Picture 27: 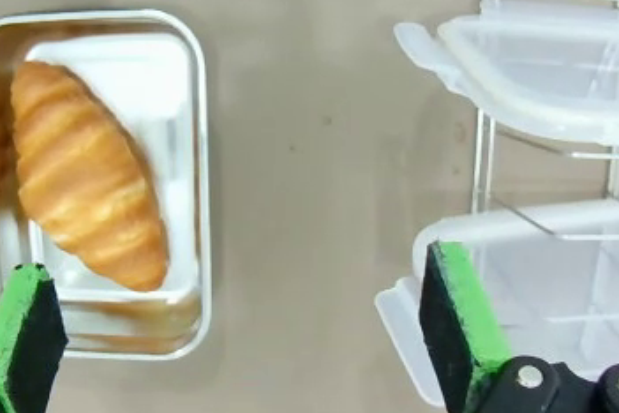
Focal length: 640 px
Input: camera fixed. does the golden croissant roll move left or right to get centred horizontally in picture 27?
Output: Right.
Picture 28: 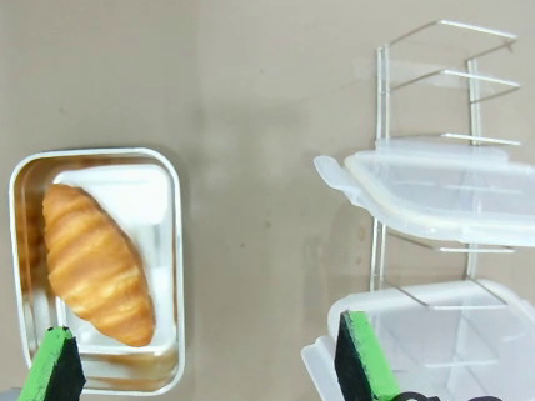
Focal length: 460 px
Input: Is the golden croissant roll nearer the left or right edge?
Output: Left.
